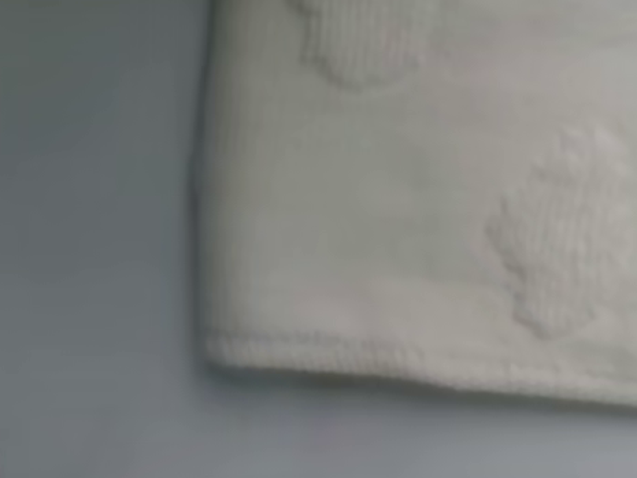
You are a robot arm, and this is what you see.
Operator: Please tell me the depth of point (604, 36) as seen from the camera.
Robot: About 6.2 in
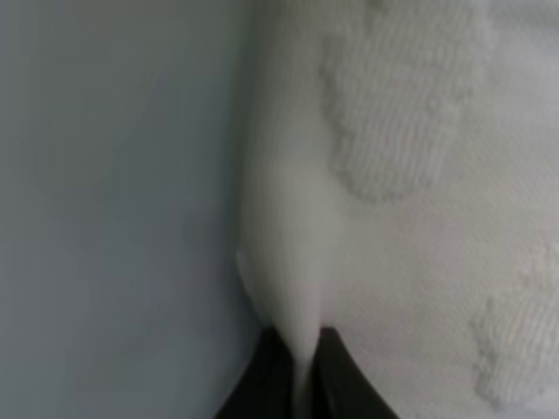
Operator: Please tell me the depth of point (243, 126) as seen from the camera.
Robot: About 4.1 in
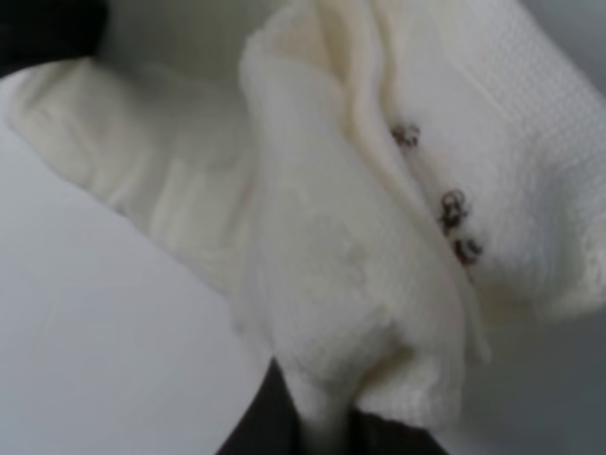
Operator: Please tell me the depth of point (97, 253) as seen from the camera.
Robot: About 9.7 in
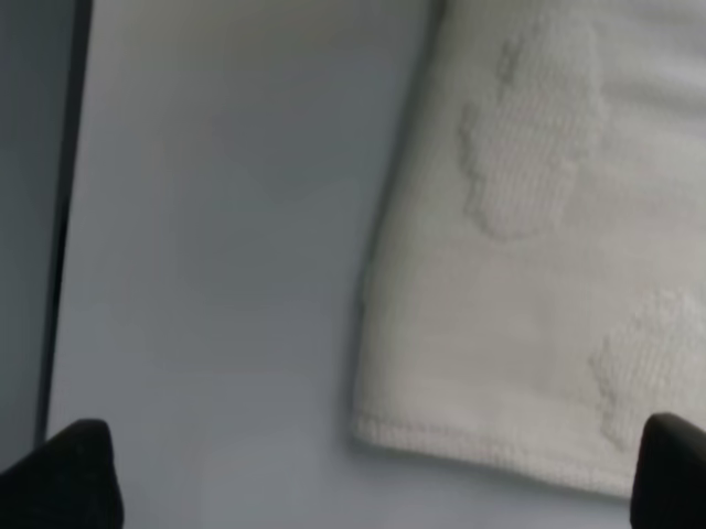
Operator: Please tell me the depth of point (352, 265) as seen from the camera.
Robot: About 6.6 in
